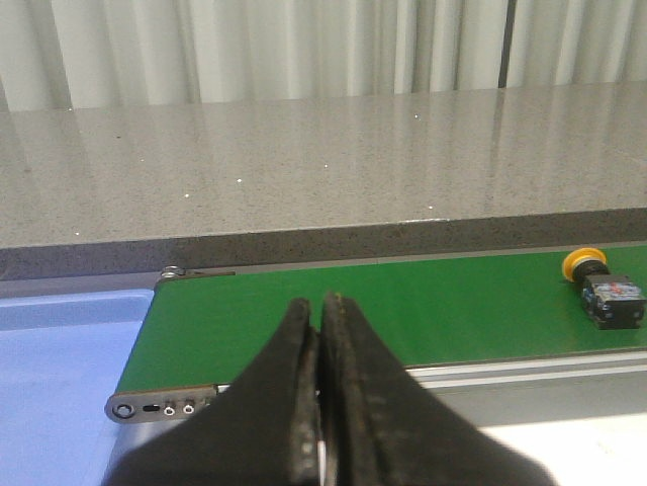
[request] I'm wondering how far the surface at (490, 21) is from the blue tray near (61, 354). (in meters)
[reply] 1.040 m
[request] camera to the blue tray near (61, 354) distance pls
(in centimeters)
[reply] 51.1 cm
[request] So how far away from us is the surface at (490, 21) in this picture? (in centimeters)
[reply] 110.1 cm
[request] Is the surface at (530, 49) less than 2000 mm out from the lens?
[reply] Yes
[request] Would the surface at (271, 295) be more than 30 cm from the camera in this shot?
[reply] Yes
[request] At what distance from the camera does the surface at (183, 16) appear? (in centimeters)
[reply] 108.1 cm
